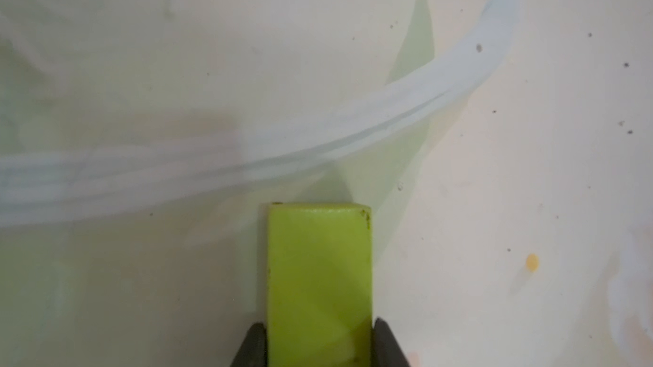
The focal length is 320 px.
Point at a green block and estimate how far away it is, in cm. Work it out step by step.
Position in the image: (320, 237)
Endpoints: (267, 325), (371, 325)
Size in the image = 371 - 267 = 104 px
Actual size ≈ 2.9 cm
Depth = focal length · actual size / size in the image = 320 · 2.9 / 104 = 8.9 cm
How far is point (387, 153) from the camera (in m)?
0.111
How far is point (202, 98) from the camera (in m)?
0.098
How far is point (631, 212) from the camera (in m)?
0.135
